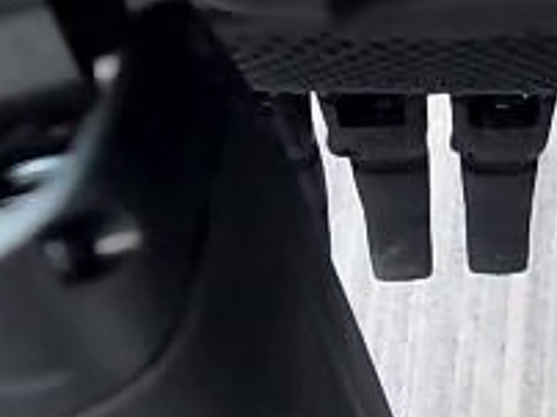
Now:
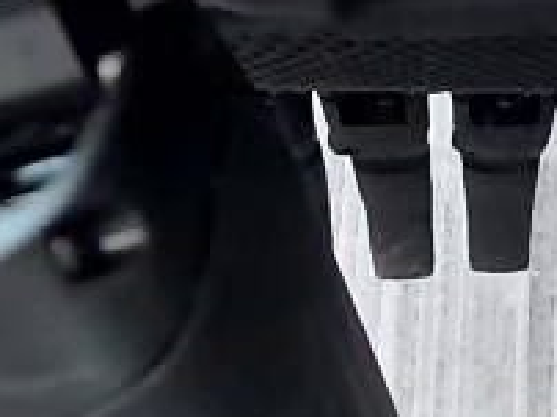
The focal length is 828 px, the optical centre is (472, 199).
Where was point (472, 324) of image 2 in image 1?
out of view
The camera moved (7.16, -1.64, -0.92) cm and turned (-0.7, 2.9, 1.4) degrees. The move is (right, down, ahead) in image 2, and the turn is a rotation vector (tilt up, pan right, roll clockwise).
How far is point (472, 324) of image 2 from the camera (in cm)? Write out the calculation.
Same point in image 1: out of view, so can't triangulate
Depth by eye ≈ 66.4 cm
